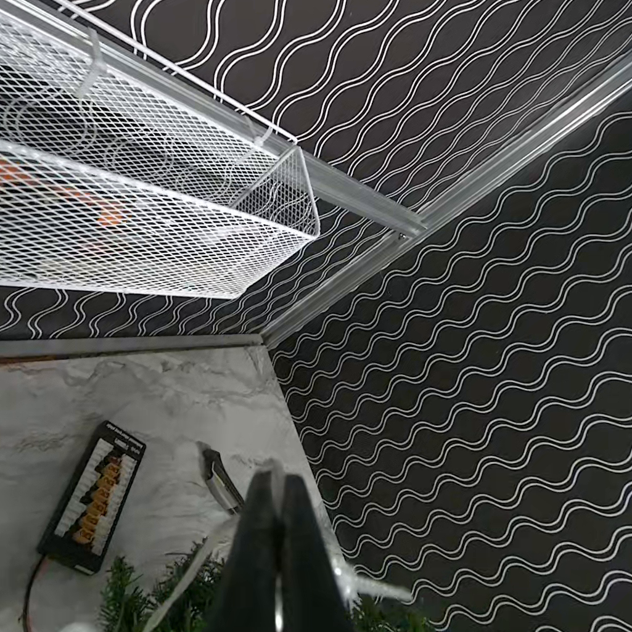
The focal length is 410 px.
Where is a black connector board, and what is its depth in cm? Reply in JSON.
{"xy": [80, 529], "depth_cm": 45.7}
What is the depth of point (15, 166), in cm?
17.7
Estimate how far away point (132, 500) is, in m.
0.532
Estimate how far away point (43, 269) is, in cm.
24.5
